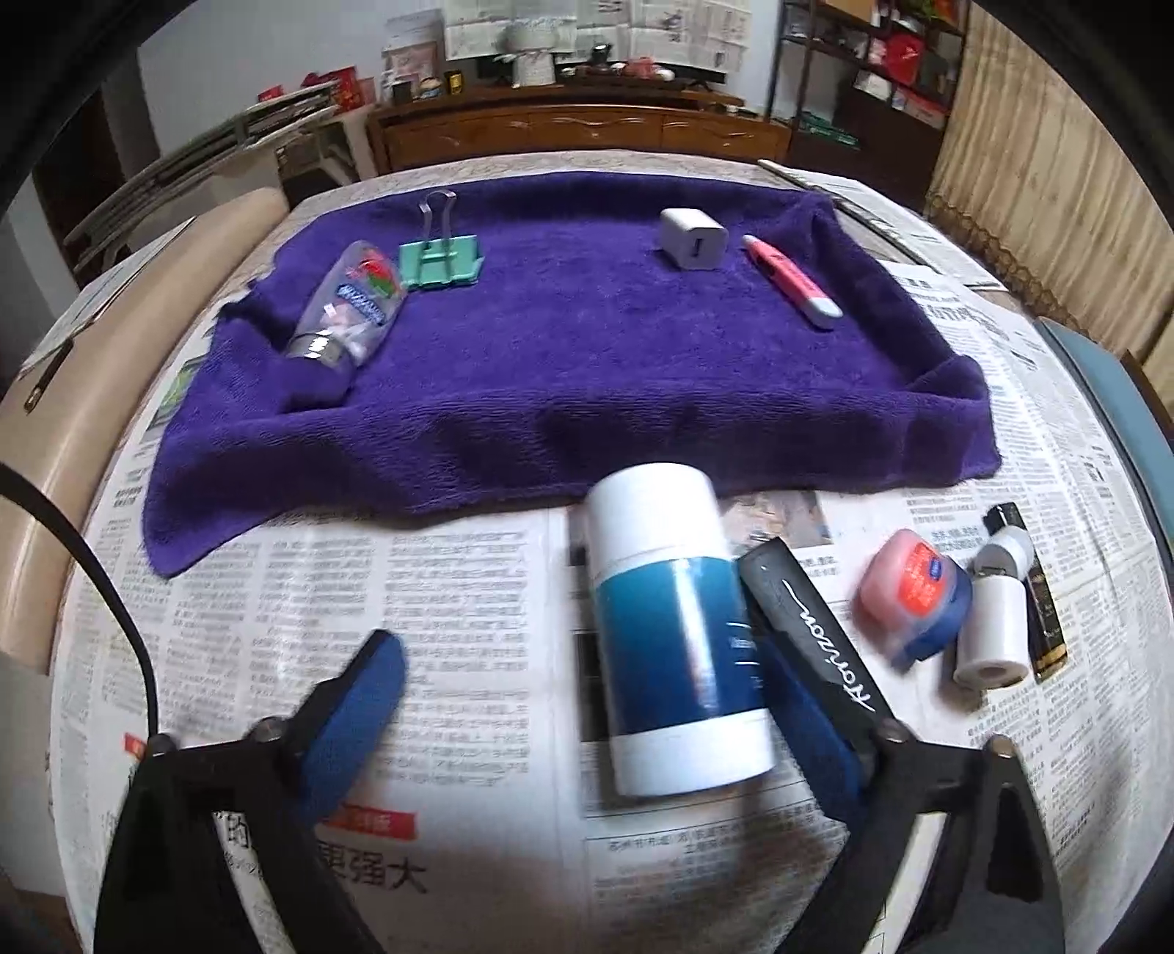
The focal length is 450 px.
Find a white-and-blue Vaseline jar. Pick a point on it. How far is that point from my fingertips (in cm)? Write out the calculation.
Where the fingertips would meet: at (578, 628), depth ≈ 13.1 cm
White-and-blue Vaseline jar: at (687, 717), depth ≈ 8.2 cm
Ahead = object depth - fingertip depth = 8.2 - 13.1 = -4.9 cm
Right of the fingertips ≈ 2.2 cm
Down from the fingertips ≈ 0.6 cm
Straight-line distance = sqrt(ahead^2 + right^2 + down^2) = sqrt((-4.9)^2 + 2.2^2 + 0.6^2) = 5.4 cm
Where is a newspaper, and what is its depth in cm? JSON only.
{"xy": [483, 829], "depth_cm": 9.2}
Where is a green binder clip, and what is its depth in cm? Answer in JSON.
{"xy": [434, 263], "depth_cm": 19.8}
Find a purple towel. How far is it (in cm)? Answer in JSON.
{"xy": [588, 359], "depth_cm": 17.1}
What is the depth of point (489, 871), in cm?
8.6
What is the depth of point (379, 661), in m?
0.093
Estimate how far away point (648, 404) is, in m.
0.116
